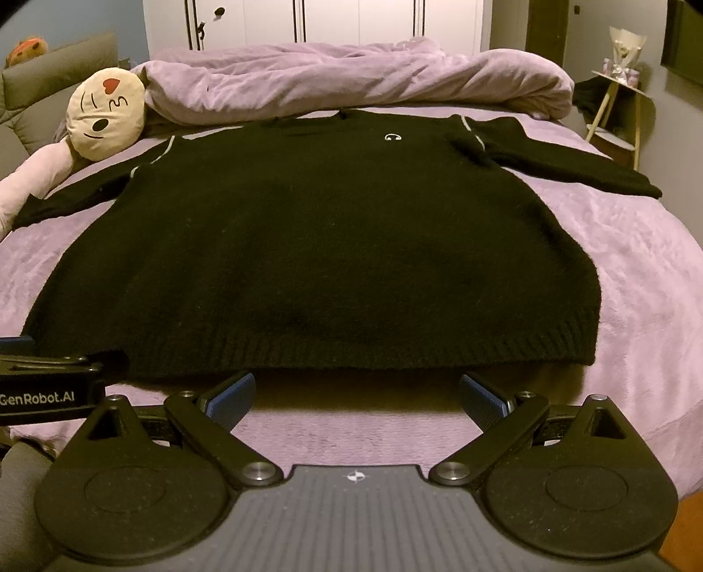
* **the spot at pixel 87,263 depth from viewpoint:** 27.8 centimetres
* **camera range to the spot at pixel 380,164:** 40.3 centimetres
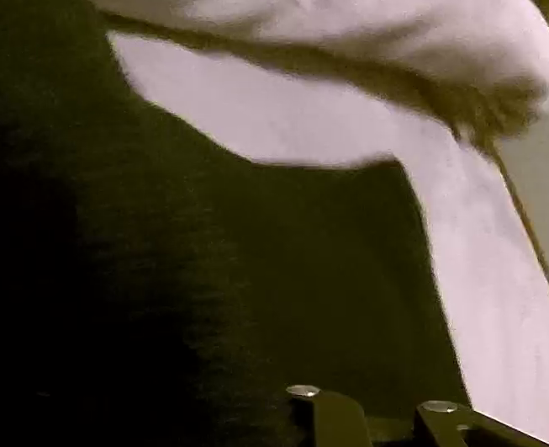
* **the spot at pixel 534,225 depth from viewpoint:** 214.3 centimetres
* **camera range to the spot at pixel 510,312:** 66.7 centimetres
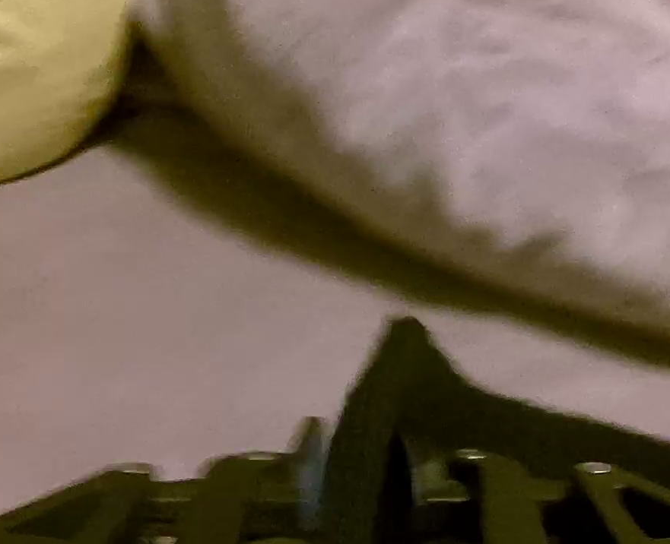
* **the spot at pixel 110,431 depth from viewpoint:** 21.9 centimetres
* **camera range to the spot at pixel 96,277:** 29.4 centimetres
